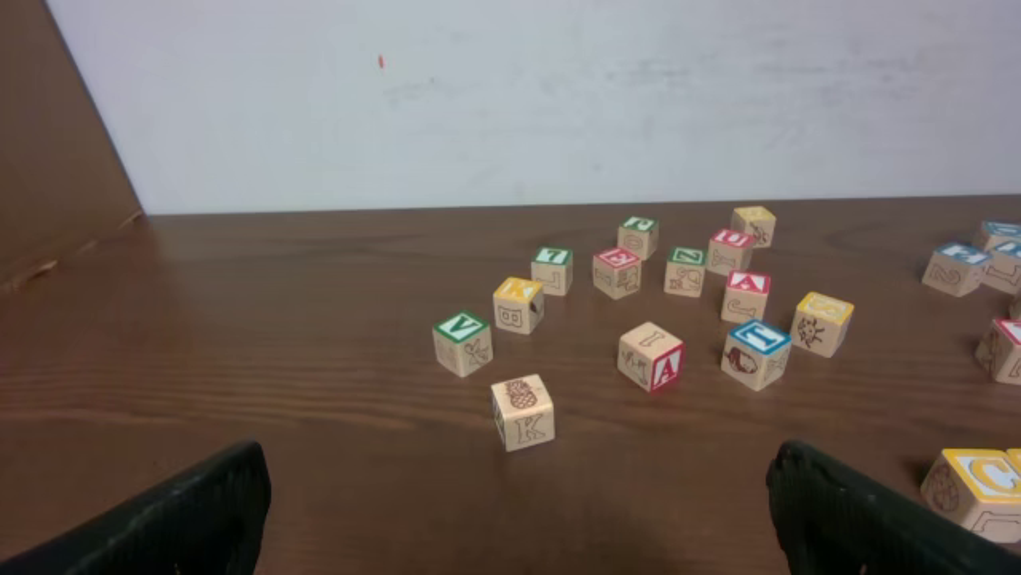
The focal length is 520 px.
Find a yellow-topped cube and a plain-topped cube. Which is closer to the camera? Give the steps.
Yellow-topped cube: at (973, 481), depth: about 23.8 cm
Plain-topped cube: at (522, 409), depth: about 29.4 cm
Compare the depths: 23.8 < 29.4
Closer to the camera: yellow-topped cube
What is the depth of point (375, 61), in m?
0.56
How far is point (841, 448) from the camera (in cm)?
29.5
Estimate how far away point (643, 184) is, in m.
0.60
